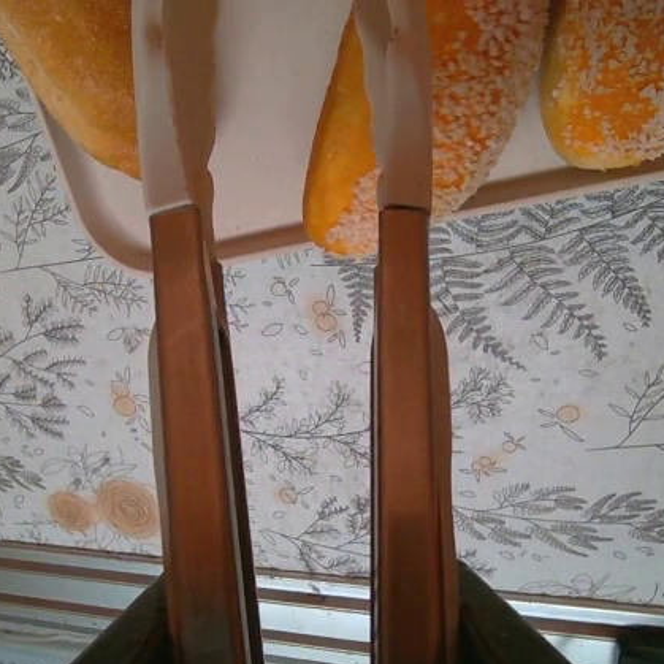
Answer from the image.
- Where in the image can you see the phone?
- I don't see the phone anywhere in the frame.
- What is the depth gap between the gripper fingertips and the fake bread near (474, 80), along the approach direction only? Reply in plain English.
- About 4.1 inches, forward only.
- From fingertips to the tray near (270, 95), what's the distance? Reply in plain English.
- Distance is 7.5 inches.
